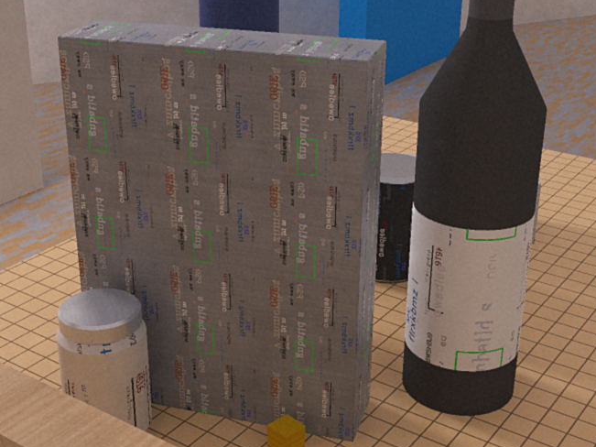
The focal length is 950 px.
<question>Depth check: is the point at (43, 360) in front of the jar at (105, 354) from the camera's point of view?</question>
<answer>No</answer>
<question>Find the distance between the cube at (286, 436) and the camera. Measure in millimetres.</question>
<answer>670mm</answer>
<question>is the point at (30, 130) nearer to camera compared to the bottle at (472, 216)</question>
<answer>No</answer>
<question>How far into the scene is the point at (72, 280), counting from the camera? Measure in millimetres.</question>
<answer>920mm</answer>
<question>Range to the point at (70, 232)? Measure in millimetres.</question>
<answer>2482mm</answer>
<question>Tell me the distance between the camera and the box at (233, 210). Measure in millimetres.</question>
<answer>647mm</answer>
<question>Depth of the point at (52, 364) from the viewer? Measure in millimetres.</question>
<answer>785mm</answer>
<question>How far away from the viewer does the point at (453, 282) sit? Measure in millimetres.</question>
<answer>684mm</answer>
